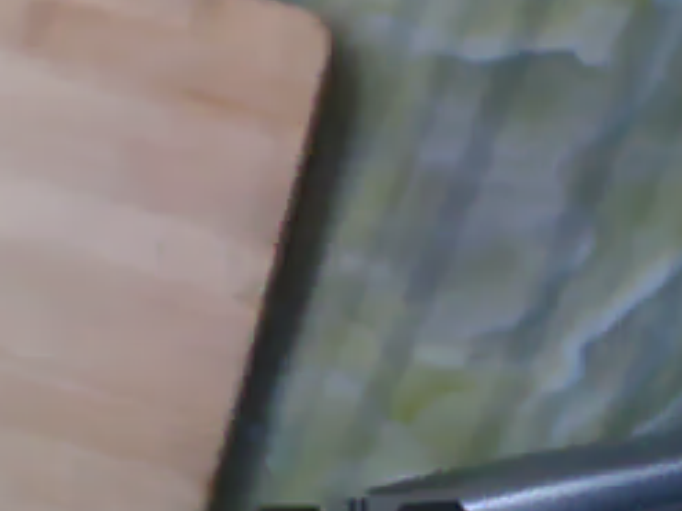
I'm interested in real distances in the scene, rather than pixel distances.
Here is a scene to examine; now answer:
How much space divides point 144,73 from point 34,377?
0.073 meters

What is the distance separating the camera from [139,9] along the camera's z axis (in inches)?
10.81

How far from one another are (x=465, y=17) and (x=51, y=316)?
4.54 inches

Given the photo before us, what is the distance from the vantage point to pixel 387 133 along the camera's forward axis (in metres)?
0.285

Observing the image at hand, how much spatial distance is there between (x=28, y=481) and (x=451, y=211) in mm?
113

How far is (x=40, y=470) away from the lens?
0.287m

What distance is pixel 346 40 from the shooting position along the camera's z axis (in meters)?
0.284

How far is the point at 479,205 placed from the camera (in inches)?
11.24

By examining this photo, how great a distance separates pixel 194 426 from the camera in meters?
0.285

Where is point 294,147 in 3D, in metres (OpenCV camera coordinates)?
(-0.010, -0.024, 0.277)

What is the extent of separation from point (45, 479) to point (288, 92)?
10.3 cm

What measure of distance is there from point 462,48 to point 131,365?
4.09 inches

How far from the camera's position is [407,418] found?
291 mm

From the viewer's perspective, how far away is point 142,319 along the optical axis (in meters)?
0.283

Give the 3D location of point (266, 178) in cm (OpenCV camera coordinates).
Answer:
(-1.7, -1.7, 27.8)

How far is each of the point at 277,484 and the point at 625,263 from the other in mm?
95

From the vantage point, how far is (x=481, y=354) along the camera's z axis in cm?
28.8

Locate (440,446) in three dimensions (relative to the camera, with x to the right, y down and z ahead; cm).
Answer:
(2.3, 4.4, 29.1)
